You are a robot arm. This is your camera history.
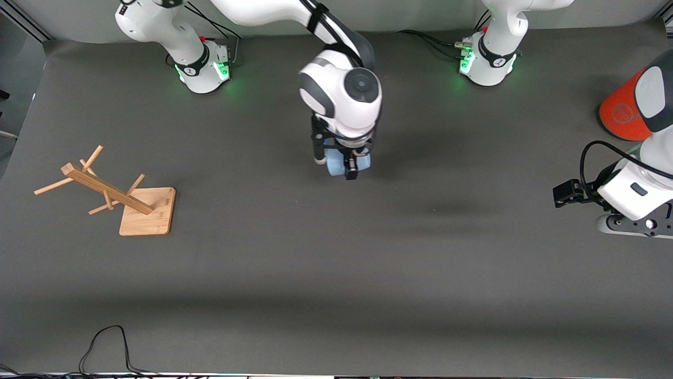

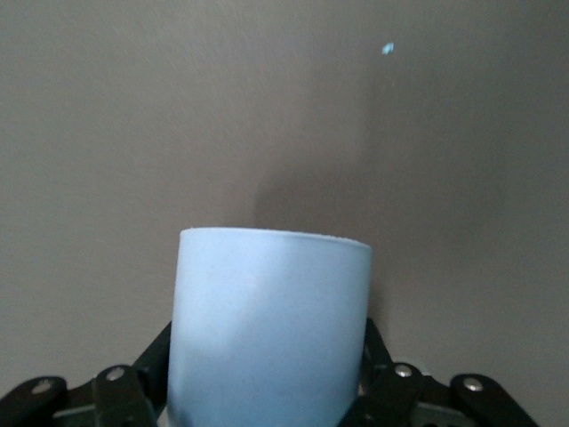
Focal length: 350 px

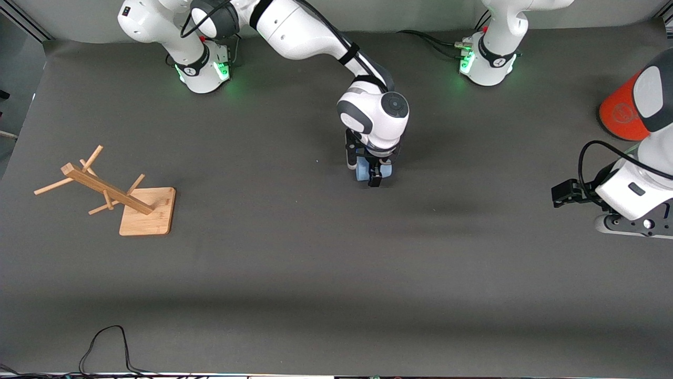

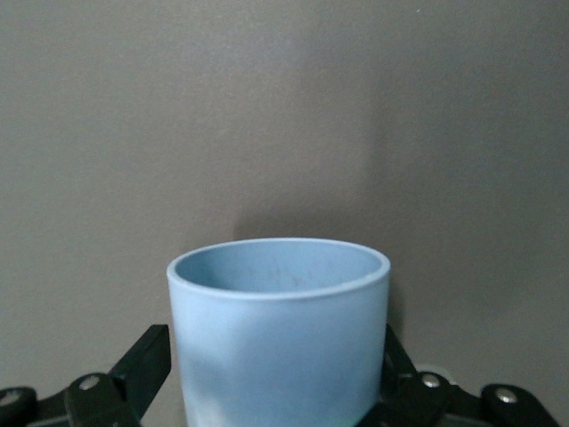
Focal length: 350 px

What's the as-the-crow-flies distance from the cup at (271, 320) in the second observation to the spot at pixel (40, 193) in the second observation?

The cup at (271, 320) in the second observation and the spot at pixel (40, 193) in the second observation sit about 179 millimeters from each other.

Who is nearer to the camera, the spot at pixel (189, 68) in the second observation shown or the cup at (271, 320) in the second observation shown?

The nearer to the camera, of the spot at pixel (189, 68) in the second observation shown and the cup at (271, 320) in the second observation shown, is the cup at (271, 320) in the second observation shown.

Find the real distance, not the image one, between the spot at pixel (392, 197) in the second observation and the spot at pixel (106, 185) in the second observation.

Measured in 3D, the distance from the spot at pixel (392, 197) in the second observation to the spot at pixel (106, 185) in the second observation is 170 millimeters.

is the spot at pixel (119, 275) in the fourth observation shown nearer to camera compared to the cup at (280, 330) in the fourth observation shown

No.

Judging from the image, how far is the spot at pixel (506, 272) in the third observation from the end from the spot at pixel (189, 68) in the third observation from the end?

As the crow flies, the spot at pixel (506, 272) in the third observation from the end to the spot at pixel (189, 68) in the third observation from the end is 222 millimeters.

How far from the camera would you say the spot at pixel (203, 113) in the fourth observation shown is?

Along the camera's viewing axis, the spot at pixel (203, 113) in the fourth observation shown is 169 millimeters out.

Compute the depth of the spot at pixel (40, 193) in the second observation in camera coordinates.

The distance between the lens and the spot at pixel (40, 193) in the second observation is 206 millimeters.

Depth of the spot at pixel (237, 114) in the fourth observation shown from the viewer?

The scene depth at the spot at pixel (237, 114) in the fourth observation shown is 168 millimeters.

